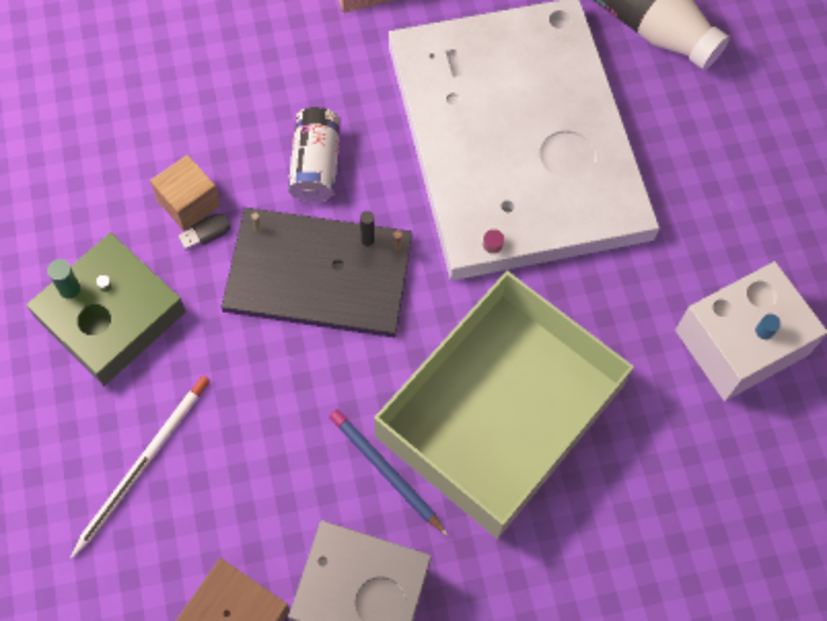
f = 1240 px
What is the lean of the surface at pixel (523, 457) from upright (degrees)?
90

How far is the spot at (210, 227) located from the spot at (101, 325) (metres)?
0.103

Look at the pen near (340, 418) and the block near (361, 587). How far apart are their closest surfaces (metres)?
0.023

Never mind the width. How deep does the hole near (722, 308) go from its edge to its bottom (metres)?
0.008

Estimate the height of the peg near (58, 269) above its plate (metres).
0.032

